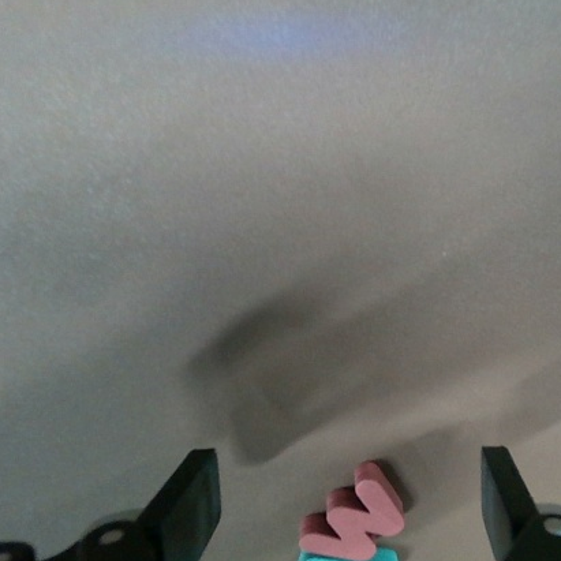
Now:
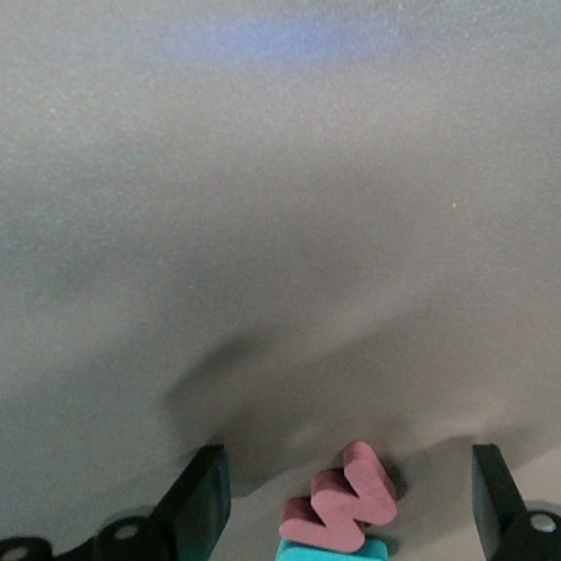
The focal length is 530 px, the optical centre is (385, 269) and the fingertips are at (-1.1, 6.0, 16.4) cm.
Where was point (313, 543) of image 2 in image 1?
[330, 555]
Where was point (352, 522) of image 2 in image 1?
[364, 534]
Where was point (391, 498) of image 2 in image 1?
[398, 511]
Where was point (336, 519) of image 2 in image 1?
[350, 532]
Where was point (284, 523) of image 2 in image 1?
[303, 537]
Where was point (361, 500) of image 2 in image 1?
[371, 515]
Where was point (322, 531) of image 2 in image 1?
[338, 543]
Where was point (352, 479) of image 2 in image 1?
[363, 497]
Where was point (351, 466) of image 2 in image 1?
[361, 484]
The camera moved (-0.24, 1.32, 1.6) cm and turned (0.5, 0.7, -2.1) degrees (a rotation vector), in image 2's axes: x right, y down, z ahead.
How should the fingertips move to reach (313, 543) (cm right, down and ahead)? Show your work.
In image 1: (330, 555)
Lens distortion: small
With the camera's turn undone = (330, 555) rotated by (-0.5, -0.7, 2.1) degrees = (313, 559)
Shift in y = 559 − 543 = 16 px
Pixels from centre = 559 − 269 = 290 px
Depth = (focal length × move down − pixels from centre × move ahead) ÷ shift = (530 × 1.32 − 290 × 1.6) ÷ 16 = (699.6 − 464) ÷ 16 = 235.6 ÷ 16 = 14.7 cm
Right of the camera = (x − centre x) × depth ÷ focal length = (313 − 385) × 14.7 ÷ 530 = -2.0 cm
Down from the camera = (y − centre y) × depth ÷ focal length = (543 − 269) × 14.7 ÷ 530 = 7.6 cm
Offset = (right, down, depth) − fingertips = (-2.0, 7.6, 14.7) − (-1.1, 6.0, 16.4) = (-0.9, 1.6, -1.7) cm
Between the fingers? maybe
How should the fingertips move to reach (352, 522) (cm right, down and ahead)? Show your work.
In image 1: (364, 534)
Lens distortion: small
With the camera's turn undone = (364, 534) rotated by (-0.5, -0.7, 2.1) degrees = (348, 539)
Shift in y = 539 − 522 = 17 px
Pixels from centre = 539 − 269 = 270 px
Depth = (focal length × move down − pixels from centre × move ahead) ÷ shift = (530 × 1.32 − 270 × 1.6) ÷ 17 = (699.6 − 432) ÷ 17 = 267.6 ÷ 17 = 15.7 cm
Right of the camera = (x − centre x) × depth ÷ focal length = (352 − 385) × 15.7 ÷ 530 = -1.0 cm
Down from the camera = (y − centre y) × depth ÷ focal length = (522 − 269) × 15.7 ÷ 530 = 7.5 cm
Offset = (right, down, depth) − fingertips = (-1.0, 7.5, 15.7) − (-1.1, 6.0, 16.4) = (0.1, 1.5, -0.7) cm
Between the fingers? maybe
